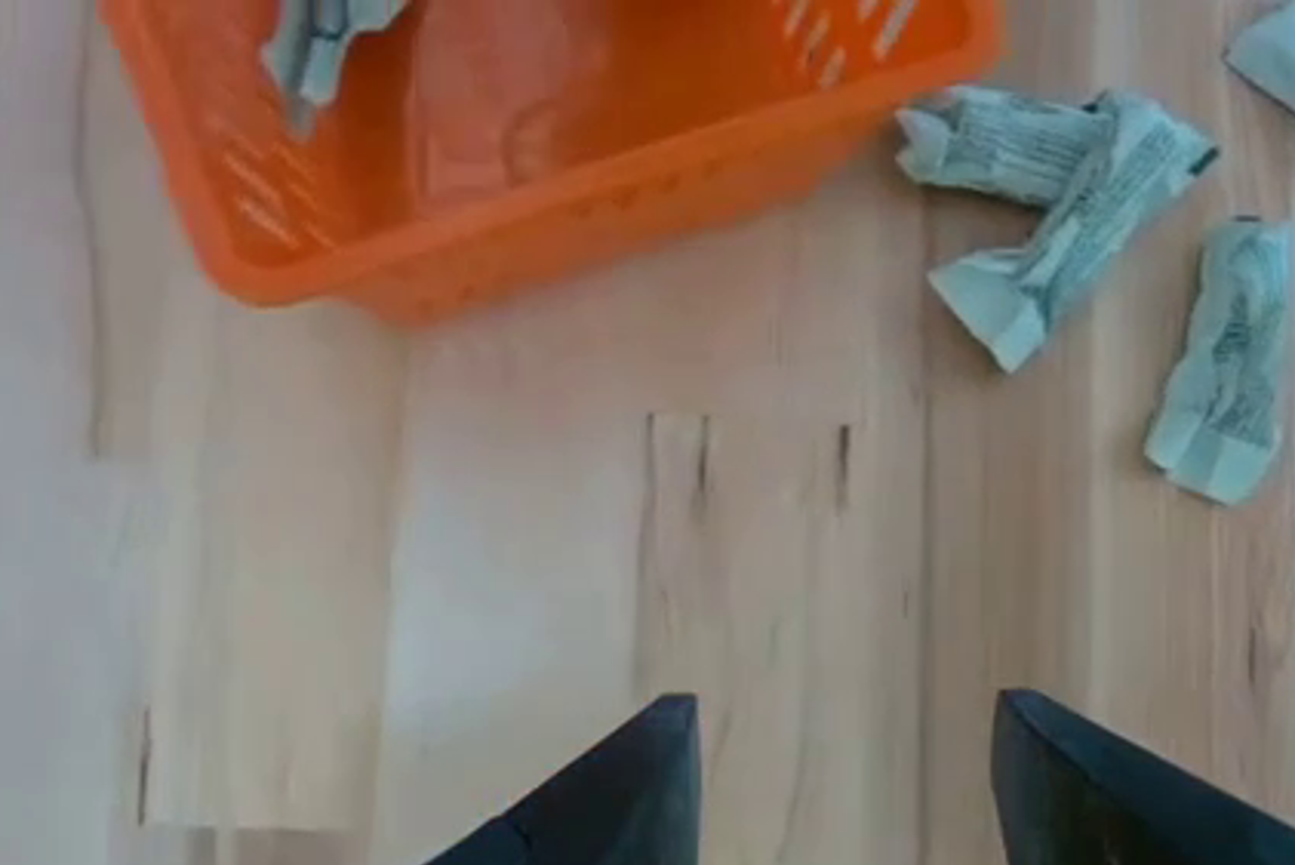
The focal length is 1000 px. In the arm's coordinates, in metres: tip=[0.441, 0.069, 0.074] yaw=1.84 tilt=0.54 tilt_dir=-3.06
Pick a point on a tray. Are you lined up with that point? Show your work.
Tray: at (607, 192)
Spot straight below the gripper: (780, 741)
Offset right in the picture ≈ -0.030 m
Offset up in the picture ≈ 0.074 m
Picture right, in the arm's axes = (cos(yaw), sin(yaw)) = (cos(1.84), sin(1.84)) = (-0.266, 0.964)
Picture up, in the arm's axes = (-sin(yaw), cos(yaw)) = (-0.964, -0.266)
Move = offset right · picture right + offset up · picture up = -0.030 · (-0.266, 0.964) + 0.074 · (-0.964, -0.266) = (-0.063, -0.049) m
Target = tip + move = (0.441, 0.069) + (-0.063, -0.049) = (0.378, 0.020) m
Length of the move = √((-0.063)² + (-0.049)²) = 0.080 m
Lined up (within 0.02 m)? 0.080 ≥ 0.02, so no
